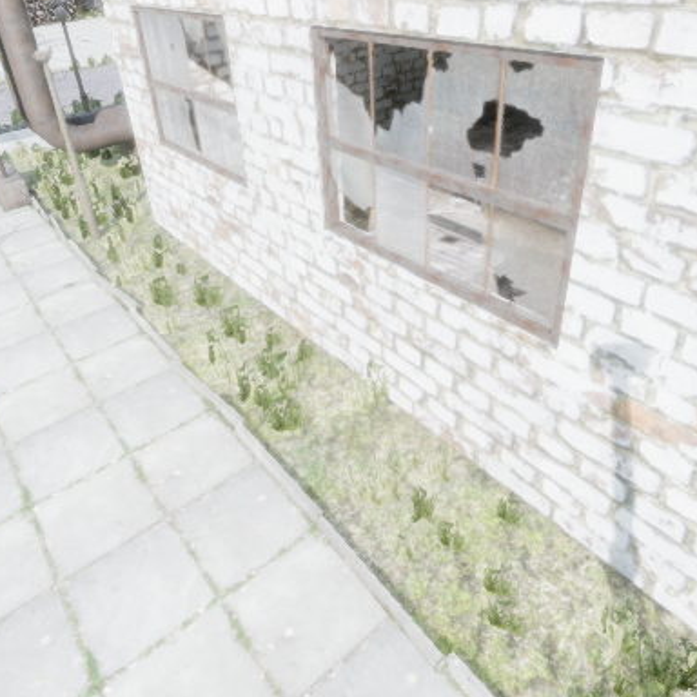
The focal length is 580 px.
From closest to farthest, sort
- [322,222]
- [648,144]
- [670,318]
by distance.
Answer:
[648,144], [670,318], [322,222]

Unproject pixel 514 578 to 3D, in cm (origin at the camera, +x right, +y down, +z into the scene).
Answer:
(133, 180, 511)

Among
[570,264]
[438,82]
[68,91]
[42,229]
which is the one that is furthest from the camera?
[68,91]

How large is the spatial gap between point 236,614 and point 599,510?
300 centimetres

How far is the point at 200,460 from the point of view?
6196mm

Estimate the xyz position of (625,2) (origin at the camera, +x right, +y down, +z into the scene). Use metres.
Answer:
(1.50, -1.88, 2.96)

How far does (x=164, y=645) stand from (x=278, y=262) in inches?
172

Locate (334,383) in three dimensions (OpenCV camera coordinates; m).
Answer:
(-0.17, 0.37, 7.02)

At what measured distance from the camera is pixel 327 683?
4.56 m

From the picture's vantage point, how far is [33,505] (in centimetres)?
584

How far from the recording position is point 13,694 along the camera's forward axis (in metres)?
4.56

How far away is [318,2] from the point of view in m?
4.73

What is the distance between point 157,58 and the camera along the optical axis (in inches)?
331

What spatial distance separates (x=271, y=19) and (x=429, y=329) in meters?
3.45

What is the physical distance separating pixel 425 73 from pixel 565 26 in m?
11.0

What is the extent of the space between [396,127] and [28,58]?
8037mm

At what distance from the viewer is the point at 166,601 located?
5.05 metres

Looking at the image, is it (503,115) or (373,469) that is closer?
(373,469)

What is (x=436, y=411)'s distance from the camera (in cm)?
614

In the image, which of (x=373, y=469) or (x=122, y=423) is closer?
(x=373, y=469)

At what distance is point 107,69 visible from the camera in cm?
2370

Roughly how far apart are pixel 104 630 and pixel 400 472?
2.77 meters

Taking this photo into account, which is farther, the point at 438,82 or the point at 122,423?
the point at 438,82
